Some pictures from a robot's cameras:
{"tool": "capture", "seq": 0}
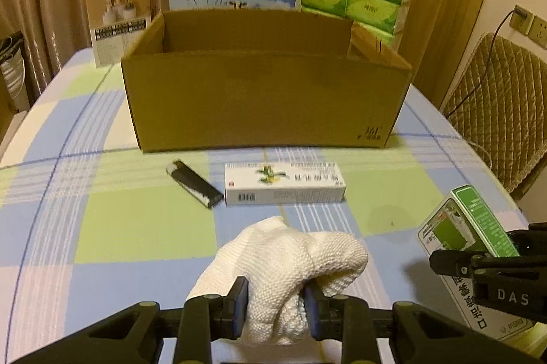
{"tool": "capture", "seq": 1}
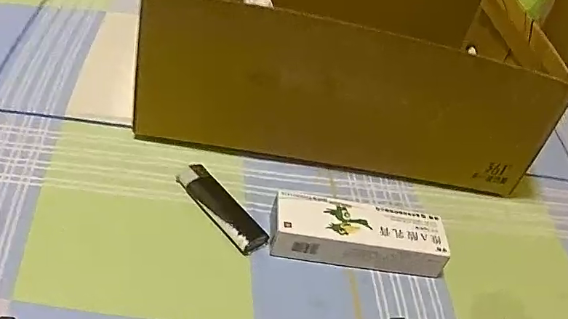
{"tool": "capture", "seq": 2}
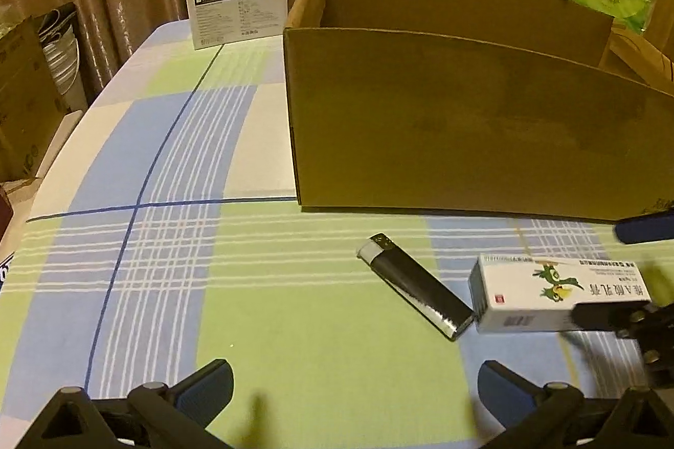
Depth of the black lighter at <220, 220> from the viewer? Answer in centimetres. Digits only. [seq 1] 37.0
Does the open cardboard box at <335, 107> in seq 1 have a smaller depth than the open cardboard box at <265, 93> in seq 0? no
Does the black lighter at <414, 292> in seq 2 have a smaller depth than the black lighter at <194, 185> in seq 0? yes
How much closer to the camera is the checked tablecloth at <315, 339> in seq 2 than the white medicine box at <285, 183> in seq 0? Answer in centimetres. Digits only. 9.0
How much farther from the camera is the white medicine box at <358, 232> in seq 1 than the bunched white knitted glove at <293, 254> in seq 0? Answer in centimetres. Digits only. 21.2
